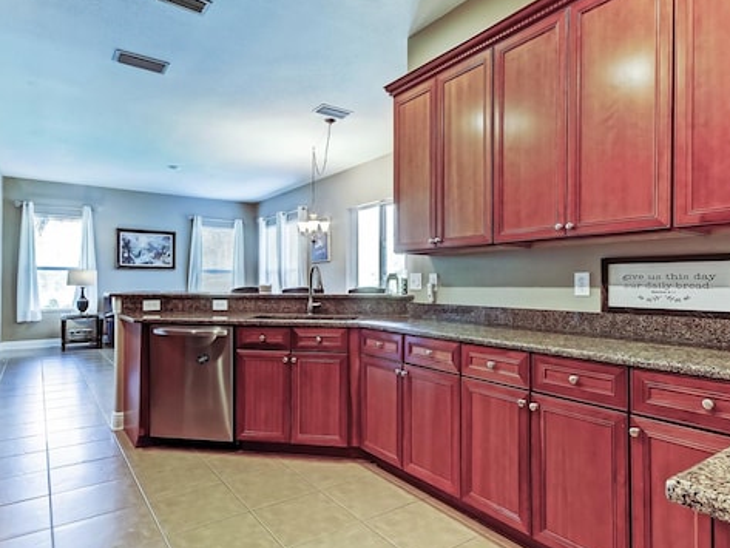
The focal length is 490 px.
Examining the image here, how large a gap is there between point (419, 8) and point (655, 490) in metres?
2.81

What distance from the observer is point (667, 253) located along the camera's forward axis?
2.09 metres

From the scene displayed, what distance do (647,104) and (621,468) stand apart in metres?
1.37

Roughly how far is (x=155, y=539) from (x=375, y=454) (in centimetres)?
125

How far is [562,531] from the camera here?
1.89 m

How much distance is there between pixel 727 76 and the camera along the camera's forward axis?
170 centimetres

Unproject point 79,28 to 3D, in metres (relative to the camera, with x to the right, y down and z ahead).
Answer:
(-1.89, -1.62, 3.18)

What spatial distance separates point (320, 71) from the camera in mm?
3872

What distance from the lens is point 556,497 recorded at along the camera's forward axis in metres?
1.91

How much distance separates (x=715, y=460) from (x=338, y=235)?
687 centimetres

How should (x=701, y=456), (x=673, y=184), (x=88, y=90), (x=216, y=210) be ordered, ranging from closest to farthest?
(x=701, y=456)
(x=673, y=184)
(x=88, y=90)
(x=216, y=210)

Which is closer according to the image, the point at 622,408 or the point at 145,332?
the point at 622,408

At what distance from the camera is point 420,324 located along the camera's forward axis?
2.82m

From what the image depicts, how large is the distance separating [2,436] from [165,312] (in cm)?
140

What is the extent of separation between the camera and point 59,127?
5140 millimetres

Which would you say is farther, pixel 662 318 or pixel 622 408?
pixel 662 318

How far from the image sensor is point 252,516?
231 cm

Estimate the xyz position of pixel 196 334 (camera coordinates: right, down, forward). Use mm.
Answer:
(-1089, 389, 3140)

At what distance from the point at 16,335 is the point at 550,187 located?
8.28 metres

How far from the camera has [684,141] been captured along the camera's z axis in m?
1.82

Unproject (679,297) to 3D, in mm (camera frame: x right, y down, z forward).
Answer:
(1295, 95, 2028)

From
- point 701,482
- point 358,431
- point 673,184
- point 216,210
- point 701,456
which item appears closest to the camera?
point 701,482

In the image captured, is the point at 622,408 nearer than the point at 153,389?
Yes
